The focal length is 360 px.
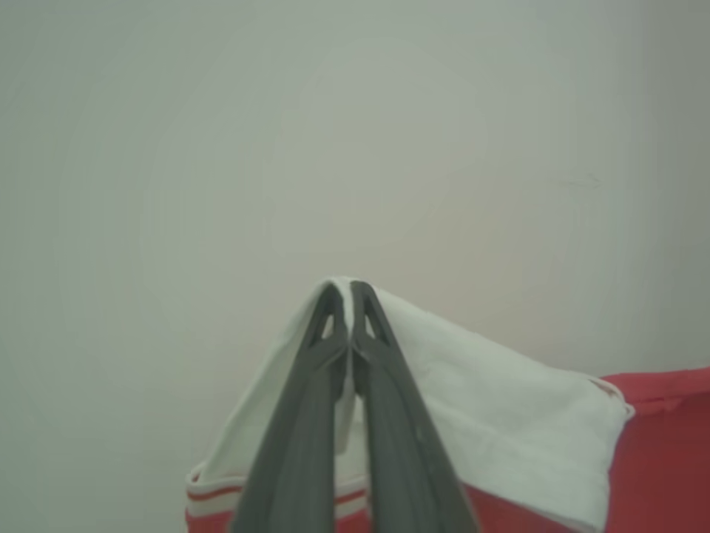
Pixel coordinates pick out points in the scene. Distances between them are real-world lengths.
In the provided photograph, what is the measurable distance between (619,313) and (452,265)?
268 mm

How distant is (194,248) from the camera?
282mm

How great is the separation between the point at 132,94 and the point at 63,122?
5.3cm

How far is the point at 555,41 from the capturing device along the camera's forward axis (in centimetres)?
41.7

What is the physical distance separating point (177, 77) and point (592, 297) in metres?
0.522

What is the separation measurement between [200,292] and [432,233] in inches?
9.49

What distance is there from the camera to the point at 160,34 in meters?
0.277

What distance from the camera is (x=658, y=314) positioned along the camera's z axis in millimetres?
501

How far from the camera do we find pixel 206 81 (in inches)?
11.47

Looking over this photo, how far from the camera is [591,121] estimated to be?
44.3 cm

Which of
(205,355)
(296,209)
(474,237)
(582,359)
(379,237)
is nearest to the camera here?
(205,355)

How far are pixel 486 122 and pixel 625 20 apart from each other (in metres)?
0.240

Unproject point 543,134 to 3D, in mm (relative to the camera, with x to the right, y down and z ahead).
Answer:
(217, -152, 424)

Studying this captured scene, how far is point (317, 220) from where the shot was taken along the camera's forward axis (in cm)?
34.2

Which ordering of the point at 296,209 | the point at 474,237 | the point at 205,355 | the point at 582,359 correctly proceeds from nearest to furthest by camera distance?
the point at 205,355, the point at 296,209, the point at 474,237, the point at 582,359

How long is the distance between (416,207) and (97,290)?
0.981 feet

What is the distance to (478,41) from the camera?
38.6cm

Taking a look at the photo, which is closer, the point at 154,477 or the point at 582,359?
the point at 154,477

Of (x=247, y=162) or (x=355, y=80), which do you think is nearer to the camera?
(x=247, y=162)

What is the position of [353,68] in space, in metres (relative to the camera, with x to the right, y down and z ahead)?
(-0.002, -0.189, 0.346)

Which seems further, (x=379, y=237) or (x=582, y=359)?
(x=582, y=359)

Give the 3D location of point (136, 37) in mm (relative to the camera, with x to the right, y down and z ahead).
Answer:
(-171, -180, 269)

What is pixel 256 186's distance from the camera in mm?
304
